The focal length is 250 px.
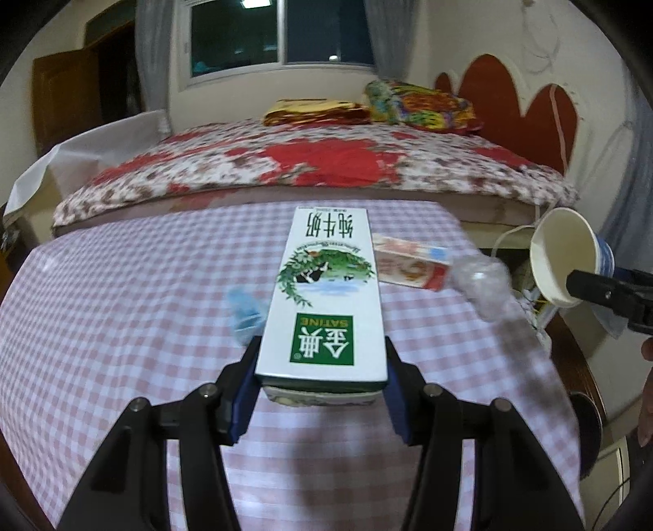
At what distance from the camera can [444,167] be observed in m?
0.523

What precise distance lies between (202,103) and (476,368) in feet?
7.522

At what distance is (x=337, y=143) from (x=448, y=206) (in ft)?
1.108

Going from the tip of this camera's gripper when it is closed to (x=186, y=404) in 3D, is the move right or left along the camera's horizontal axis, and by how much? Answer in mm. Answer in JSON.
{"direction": "left", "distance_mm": 42}

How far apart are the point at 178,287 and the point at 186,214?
25.3 cm

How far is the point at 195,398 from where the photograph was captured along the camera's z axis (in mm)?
69

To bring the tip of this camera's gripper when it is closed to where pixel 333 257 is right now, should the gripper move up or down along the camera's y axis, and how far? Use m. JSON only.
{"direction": "up", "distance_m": 0.047}

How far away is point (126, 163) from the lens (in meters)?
0.760

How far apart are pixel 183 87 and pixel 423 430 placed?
2.420 metres

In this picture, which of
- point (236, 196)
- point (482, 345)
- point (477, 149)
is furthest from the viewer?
point (477, 149)

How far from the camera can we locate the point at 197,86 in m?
1.431

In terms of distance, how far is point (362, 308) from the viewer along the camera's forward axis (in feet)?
0.375

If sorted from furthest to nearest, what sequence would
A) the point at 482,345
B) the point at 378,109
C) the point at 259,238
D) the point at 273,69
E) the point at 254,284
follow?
the point at 273,69
the point at 378,109
the point at 259,238
the point at 254,284
the point at 482,345

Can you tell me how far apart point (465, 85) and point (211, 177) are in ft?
5.223

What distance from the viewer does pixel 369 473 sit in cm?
15.6

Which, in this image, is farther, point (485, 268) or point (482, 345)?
point (485, 268)

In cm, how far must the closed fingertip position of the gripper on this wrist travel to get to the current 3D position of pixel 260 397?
12.6

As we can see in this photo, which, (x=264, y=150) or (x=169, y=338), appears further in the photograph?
(x=264, y=150)

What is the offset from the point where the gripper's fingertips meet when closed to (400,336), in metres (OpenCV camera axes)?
(0.089, 0.029, 0.130)

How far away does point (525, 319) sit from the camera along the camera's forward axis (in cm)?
25.5

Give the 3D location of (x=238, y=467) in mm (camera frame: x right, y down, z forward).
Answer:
(-69, 160, 159)

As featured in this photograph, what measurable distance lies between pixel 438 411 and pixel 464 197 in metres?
0.645

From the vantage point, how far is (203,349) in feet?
0.825

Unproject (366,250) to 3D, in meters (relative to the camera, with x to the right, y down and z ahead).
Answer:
(0.027, -0.016, 0.142)

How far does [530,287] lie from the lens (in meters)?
0.857

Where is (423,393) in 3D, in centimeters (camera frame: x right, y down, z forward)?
(3.5, 3.8, 7.2)

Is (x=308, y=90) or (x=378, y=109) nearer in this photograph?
(x=378, y=109)
